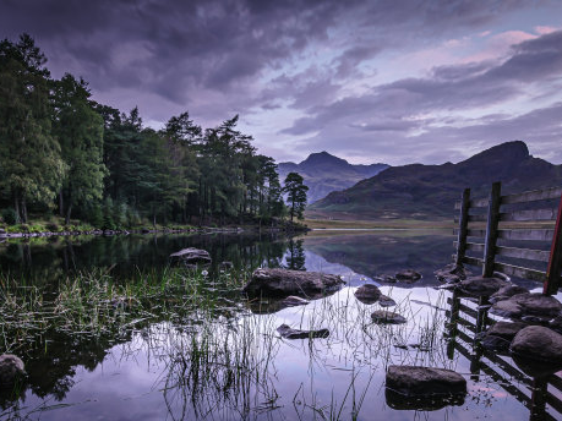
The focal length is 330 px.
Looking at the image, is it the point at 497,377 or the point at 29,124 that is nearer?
the point at 497,377

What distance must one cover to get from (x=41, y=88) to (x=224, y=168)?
30922 millimetres

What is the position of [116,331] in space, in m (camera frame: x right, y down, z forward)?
(-2.94, 2.16, 5.82)

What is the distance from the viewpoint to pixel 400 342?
5.40 m

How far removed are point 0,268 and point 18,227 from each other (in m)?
26.6

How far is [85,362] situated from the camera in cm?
455

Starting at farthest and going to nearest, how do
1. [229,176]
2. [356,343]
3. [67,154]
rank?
[229,176] → [67,154] → [356,343]

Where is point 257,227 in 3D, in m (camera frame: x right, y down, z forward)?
(-5.03, 3.54, 69.78)

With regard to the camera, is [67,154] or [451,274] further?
[67,154]

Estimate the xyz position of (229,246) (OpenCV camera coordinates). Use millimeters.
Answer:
(-4225, 2953, 26615)

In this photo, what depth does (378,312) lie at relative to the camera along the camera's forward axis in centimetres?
670

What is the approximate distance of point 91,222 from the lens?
44524 mm

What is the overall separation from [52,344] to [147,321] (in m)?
1.58

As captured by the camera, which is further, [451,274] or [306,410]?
[451,274]

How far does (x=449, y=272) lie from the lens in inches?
476

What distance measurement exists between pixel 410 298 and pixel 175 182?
1968 inches

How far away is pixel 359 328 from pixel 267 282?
3.78 metres

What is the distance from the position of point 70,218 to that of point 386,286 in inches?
1832

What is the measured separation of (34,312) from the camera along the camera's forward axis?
636 centimetres

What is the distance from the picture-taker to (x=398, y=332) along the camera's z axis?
19.1ft

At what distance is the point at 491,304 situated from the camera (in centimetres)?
816

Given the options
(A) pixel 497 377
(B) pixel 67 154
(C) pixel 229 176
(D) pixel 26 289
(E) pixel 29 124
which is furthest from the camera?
(C) pixel 229 176

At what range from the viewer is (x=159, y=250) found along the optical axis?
21.5m
